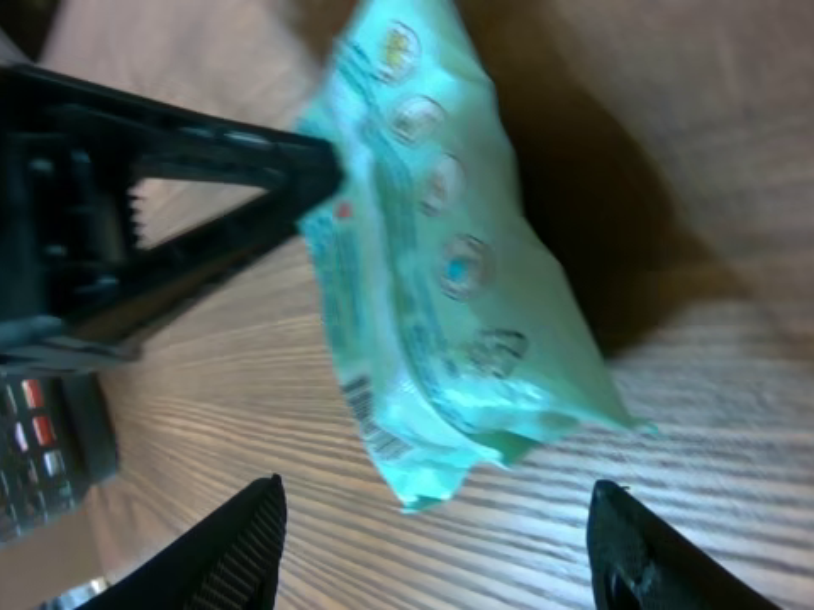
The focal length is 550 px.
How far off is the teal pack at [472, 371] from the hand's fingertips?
27 mm.
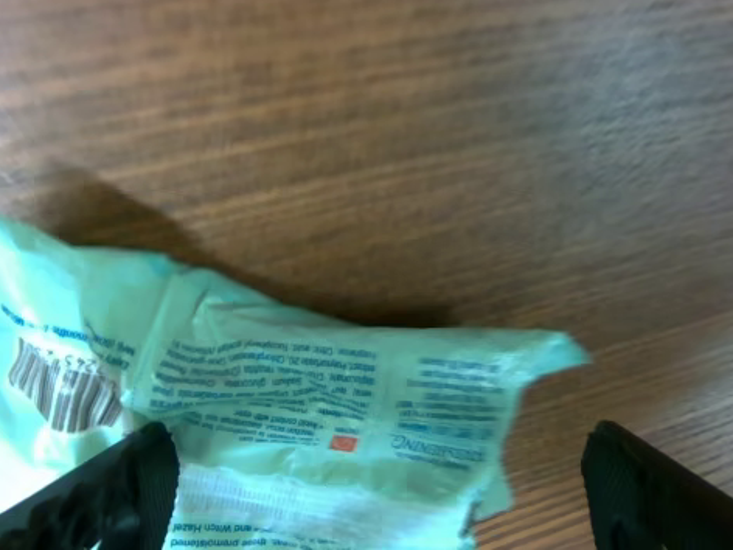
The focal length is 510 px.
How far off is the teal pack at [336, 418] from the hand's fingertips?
12 mm.
